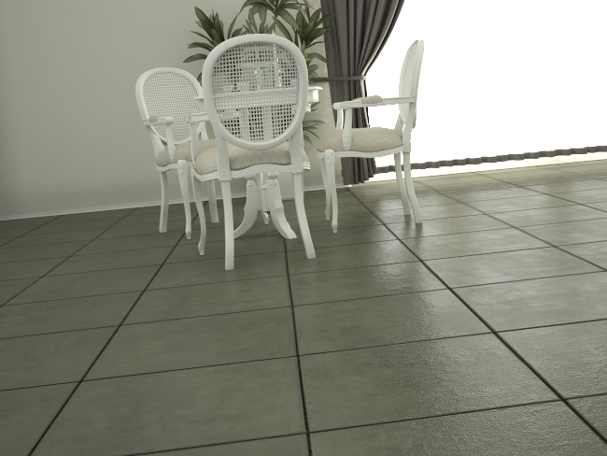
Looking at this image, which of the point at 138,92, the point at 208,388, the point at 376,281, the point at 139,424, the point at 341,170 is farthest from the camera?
the point at 341,170

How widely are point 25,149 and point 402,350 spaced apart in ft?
18.0

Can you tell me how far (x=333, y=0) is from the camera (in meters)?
6.78

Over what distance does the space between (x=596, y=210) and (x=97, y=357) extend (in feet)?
9.91

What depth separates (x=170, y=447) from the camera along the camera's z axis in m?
1.86

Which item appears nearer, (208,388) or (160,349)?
(208,388)

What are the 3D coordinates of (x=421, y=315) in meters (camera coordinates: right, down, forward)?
(0.39, 0.29, 2.72)

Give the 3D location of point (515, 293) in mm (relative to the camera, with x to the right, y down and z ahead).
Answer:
(745, 233, 2875)

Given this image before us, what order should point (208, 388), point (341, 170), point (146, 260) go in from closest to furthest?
point (208, 388)
point (146, 260)
point (341, 170)

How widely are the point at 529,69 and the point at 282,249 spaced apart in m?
3.80

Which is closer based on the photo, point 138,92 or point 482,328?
point 482,328

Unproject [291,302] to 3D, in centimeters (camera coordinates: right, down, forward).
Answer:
(-4, 28, 310)

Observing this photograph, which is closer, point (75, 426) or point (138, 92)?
point (75, 426)

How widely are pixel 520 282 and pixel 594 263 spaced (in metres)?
0.41

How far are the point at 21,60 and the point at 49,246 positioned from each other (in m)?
2.41

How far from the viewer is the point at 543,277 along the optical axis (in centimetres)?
308

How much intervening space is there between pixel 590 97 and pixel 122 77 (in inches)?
161

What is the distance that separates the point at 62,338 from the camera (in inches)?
115

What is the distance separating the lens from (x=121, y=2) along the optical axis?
22.8ft

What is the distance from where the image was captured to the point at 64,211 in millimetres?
7169

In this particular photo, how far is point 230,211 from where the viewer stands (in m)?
3.88

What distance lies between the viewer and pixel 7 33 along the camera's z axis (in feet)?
22.8

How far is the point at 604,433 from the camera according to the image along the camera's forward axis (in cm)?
167
